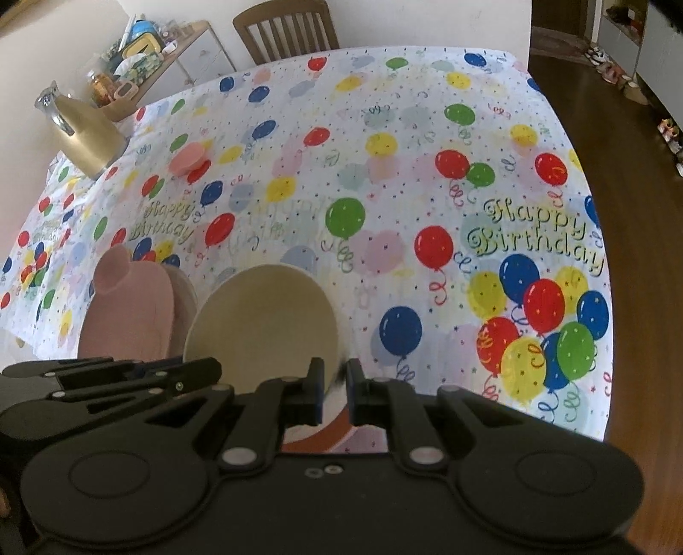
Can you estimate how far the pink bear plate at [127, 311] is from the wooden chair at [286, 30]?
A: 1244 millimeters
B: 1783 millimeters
A: 1244 millimeters
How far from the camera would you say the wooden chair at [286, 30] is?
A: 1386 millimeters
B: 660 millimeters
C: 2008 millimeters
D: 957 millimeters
D: 957 millimeters
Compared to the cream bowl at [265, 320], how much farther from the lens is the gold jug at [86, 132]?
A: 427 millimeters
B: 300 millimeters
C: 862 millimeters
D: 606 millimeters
B: 300 millimeters
